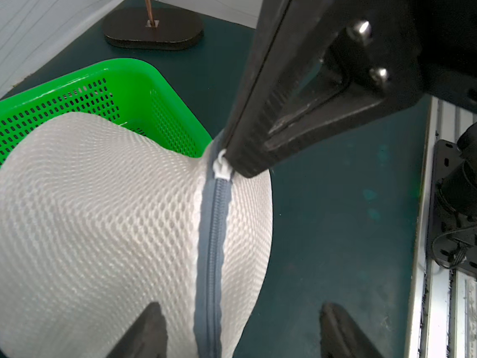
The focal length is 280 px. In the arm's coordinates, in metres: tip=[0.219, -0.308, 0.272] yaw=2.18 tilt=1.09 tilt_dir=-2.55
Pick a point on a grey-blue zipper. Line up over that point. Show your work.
Grey-blue zipper: pixel (214, 265)
Going straight down, the gripper lands at: (242, 329)
Offset right in the image ~ -0.010 m
Offset up in the image ~ 0.015 m
Image right, in the arm's axes = (cos(yaw), sin(yaw)) = (cos(2.18), sin(2.18)) = (-0.572, 0.820)
Image up, in the arm's axes = (-sin(yaw), cos(yaw)) = (-0.820, -0.572)
Move = offset right * image right + offset up * image up = -0.010 * (-0.572, 0.820) + 0.015 * (-0.820, -0.572) = (-0.007, -0.017) m
Goal = tip + move = (0.219, -0.308) + (-0.007, -0.017) = (0.212, -0.325) m
Distance to move = sqrt((-0.007)**2 + (-0.017)**2) = 0.018 m
Lined up to begin with (within 0.02 m)? 0.018 < 0.02, so yes
